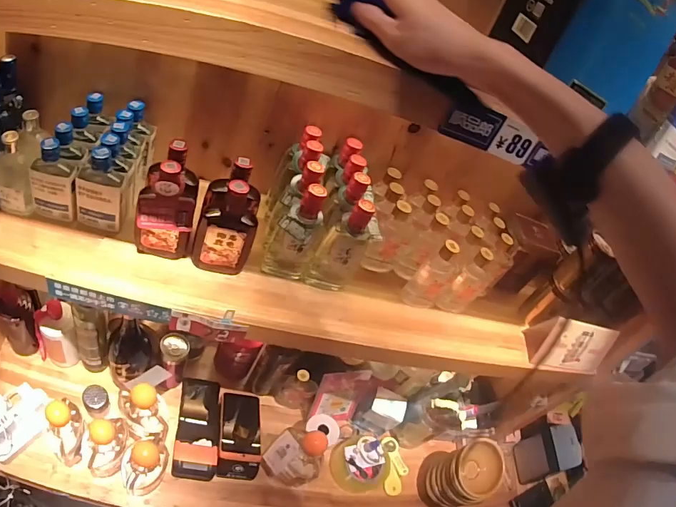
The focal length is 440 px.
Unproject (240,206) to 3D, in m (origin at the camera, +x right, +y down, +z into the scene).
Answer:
(-0.116, -0.056, 0.509)

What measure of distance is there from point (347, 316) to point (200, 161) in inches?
13.30

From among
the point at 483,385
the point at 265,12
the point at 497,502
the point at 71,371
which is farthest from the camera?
the point at 483,385

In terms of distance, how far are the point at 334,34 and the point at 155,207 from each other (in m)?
0.306

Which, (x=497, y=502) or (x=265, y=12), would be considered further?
(x=497, y=502)

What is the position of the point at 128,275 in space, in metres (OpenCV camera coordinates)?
(-0.274, 0.031, 0.528)

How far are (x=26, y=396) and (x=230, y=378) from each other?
42.3 centimetres

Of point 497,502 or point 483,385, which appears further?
point 483,385

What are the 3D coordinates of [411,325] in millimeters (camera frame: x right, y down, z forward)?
(113, 109, 657)

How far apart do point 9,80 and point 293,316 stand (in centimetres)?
54.0

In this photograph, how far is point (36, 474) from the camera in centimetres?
58.7

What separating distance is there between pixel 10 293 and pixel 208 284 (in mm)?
422

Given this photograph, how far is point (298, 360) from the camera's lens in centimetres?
79.2

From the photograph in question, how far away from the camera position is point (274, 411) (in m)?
0.878

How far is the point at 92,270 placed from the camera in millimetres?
509

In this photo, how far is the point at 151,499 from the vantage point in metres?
0.654

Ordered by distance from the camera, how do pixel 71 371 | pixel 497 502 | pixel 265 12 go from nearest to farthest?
1. pixel 265 12
2. pixel 71 371
3. pixel 497 502

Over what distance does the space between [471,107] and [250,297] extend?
1.284ft

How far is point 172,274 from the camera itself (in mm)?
563

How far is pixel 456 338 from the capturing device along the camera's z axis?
68.2 centimetres

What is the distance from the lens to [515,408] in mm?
980

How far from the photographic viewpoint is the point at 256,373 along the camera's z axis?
84.9 cm
